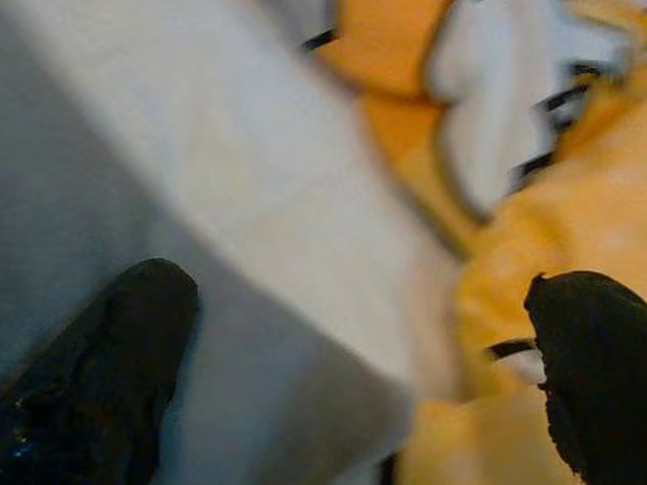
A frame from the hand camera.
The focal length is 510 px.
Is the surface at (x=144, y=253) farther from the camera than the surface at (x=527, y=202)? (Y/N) N
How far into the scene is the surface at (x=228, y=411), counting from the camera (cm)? 10.1cm
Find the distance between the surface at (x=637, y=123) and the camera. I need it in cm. 20.4cm
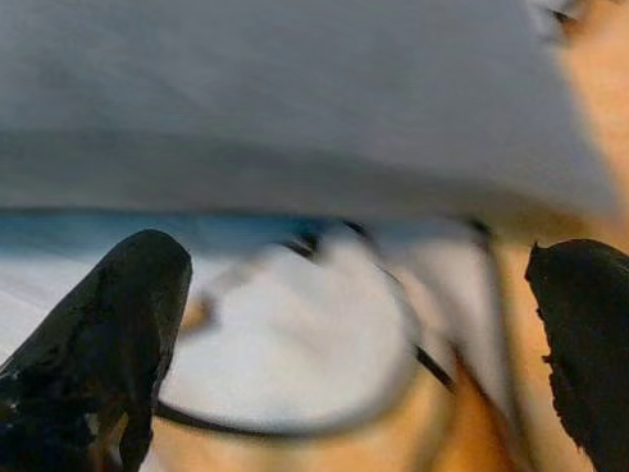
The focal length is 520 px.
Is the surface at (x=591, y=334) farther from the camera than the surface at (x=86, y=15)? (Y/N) N
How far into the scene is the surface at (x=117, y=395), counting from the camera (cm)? 6.8cm
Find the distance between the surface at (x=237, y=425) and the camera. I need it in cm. 17.7cm
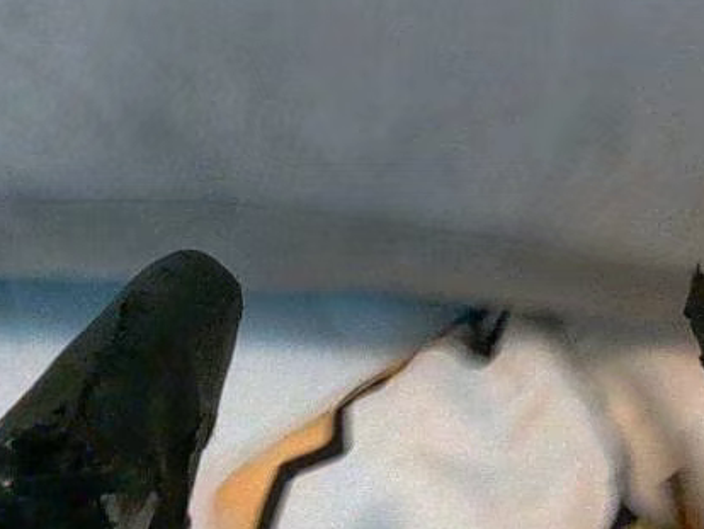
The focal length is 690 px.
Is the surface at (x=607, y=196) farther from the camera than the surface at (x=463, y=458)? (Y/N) N
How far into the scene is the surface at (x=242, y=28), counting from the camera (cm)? 15.5cm
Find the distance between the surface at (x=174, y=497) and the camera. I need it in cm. 7.5cm
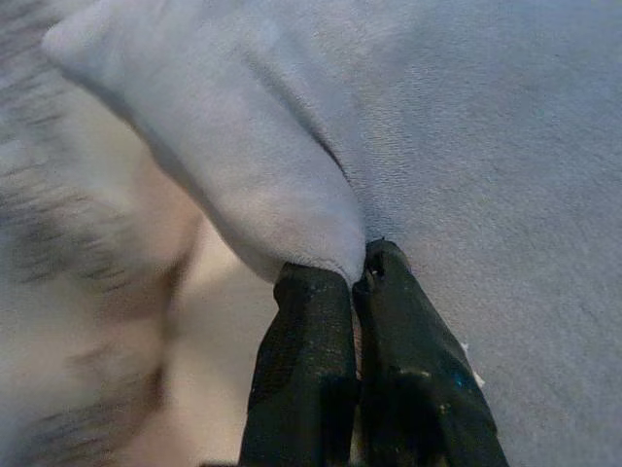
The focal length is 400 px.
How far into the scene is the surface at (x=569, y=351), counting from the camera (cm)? 7.5cm
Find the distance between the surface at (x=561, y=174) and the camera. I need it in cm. 9.2cm
